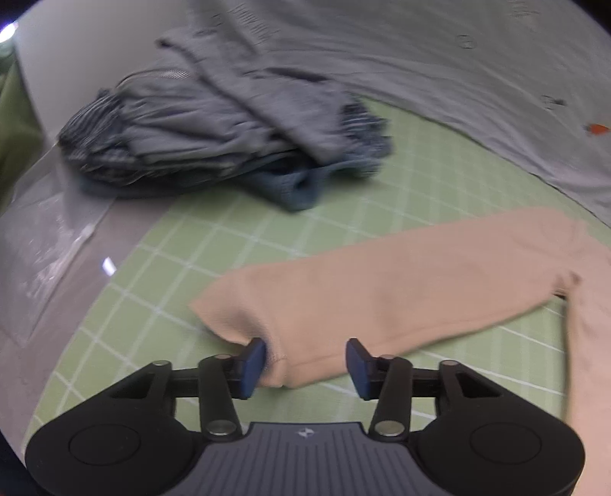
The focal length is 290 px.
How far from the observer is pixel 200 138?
0.685ft

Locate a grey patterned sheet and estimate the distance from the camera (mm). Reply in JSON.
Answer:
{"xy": [458, 68], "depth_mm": 358}

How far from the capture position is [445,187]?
0.31 metres

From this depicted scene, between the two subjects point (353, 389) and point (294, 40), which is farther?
point (294, 40)

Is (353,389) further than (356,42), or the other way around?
(356,42)

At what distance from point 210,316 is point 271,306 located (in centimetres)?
4.7

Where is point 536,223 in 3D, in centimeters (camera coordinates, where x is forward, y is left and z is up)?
(30.7, -33.5, 8.3)

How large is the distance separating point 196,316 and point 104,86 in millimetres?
464

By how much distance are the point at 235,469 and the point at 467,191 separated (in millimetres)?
385

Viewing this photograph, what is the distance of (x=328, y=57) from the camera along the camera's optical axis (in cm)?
43.0

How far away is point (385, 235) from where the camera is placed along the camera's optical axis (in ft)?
0.84

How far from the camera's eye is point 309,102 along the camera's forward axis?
0.892 feet

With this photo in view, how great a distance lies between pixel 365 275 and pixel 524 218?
28.4 centimetres

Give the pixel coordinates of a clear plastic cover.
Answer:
(49, 252)

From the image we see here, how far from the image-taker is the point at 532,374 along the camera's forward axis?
0.19 meters

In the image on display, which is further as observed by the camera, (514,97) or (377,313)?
(514,97)

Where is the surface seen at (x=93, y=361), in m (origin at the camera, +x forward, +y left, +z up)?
(0.170, 0.162, -0.062)

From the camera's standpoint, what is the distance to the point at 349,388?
0.589ft

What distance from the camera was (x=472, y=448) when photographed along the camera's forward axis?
1.90 inches
